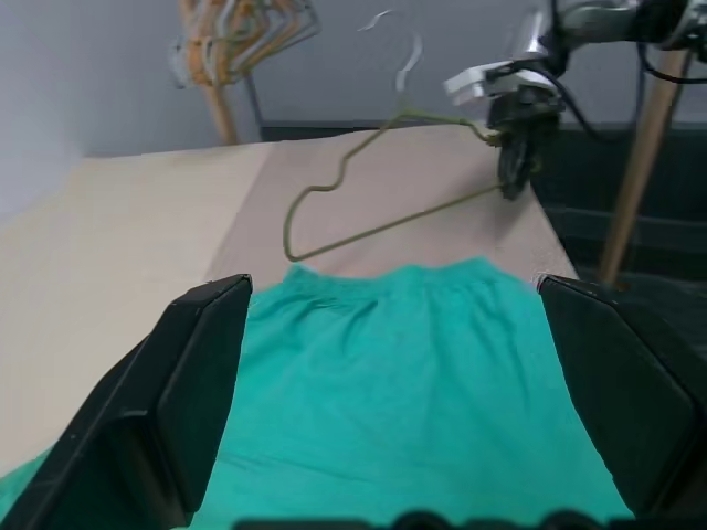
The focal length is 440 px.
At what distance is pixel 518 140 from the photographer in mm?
418

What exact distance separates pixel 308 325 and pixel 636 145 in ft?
2.065

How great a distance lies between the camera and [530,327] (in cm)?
32.8

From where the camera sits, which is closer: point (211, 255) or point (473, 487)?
point (473, 487)

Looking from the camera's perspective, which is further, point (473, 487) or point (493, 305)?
point (493, 305)

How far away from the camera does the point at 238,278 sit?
97 mm

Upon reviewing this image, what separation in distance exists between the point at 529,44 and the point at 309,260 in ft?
1.011

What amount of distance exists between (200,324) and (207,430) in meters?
0.019

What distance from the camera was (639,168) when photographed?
0.694 metres

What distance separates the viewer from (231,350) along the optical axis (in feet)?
0.294

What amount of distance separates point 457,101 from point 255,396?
1.050 feet

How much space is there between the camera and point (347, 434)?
0.291m

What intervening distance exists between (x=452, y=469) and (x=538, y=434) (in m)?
0.060

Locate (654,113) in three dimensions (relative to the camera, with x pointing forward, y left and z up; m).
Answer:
(0.620, -0.442, 0.226)

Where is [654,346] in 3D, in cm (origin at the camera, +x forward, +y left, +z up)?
(6.8, -4.9, -1.3)

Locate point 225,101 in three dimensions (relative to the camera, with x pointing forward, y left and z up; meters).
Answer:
(0.806, 0.232, 0.312)

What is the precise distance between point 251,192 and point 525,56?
40.2 centimetres

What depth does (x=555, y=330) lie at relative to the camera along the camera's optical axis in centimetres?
9.9

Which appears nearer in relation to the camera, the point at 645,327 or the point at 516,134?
the point at 645,327

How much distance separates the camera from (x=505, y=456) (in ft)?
0.881

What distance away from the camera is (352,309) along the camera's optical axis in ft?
1.231

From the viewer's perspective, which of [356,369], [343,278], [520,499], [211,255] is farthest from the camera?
[211,255]

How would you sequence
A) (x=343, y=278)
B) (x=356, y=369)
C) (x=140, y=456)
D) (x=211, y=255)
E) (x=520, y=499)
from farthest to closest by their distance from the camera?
(x=211, y=255) > (x=343, y=278) > (x=356, y=369) > (x=520, y=499) > (x=140, y=456)
